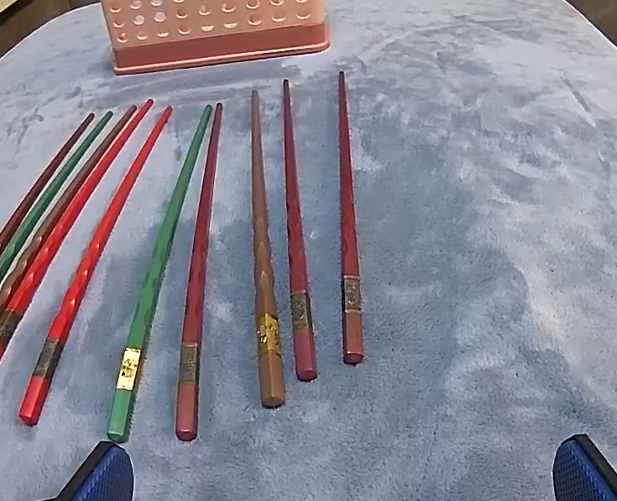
[request] Locate a blue-grey plush cloth and estimate the distance from the camera (inches). If something is missing from the image, reply 'missing'.
[reply] (553, 258), 8.7 inches
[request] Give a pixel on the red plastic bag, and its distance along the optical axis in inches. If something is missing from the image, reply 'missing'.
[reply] missing
